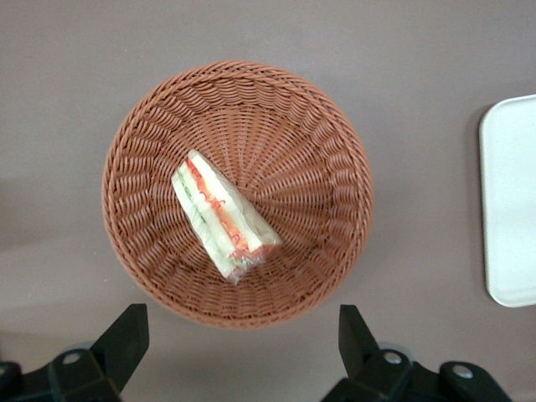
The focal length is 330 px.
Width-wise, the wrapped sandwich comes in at 0.057 meters.
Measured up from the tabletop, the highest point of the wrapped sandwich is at 0.130 meters.
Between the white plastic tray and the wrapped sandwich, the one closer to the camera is the wrapped sandwich.
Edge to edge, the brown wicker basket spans 0.286 meters.
